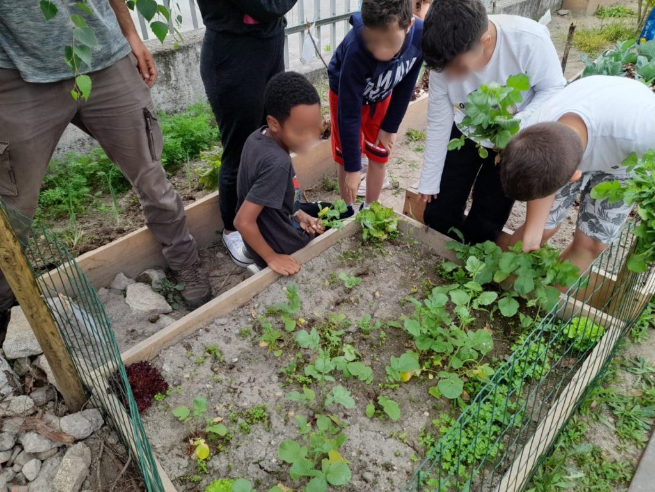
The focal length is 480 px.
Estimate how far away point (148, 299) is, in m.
2.65
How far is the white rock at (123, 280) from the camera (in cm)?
274.0
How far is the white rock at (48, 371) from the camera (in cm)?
209.2
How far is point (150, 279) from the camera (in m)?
2.84
